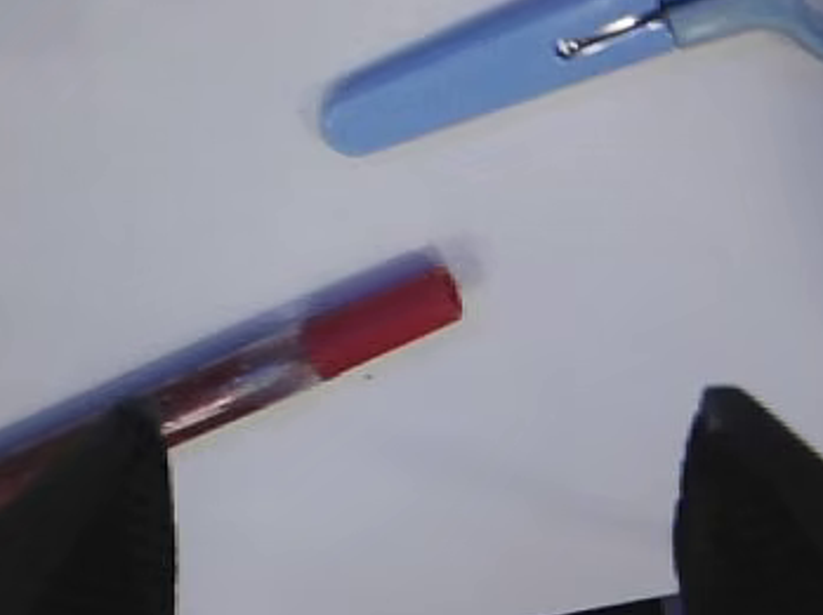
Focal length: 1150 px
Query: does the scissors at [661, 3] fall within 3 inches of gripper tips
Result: No.
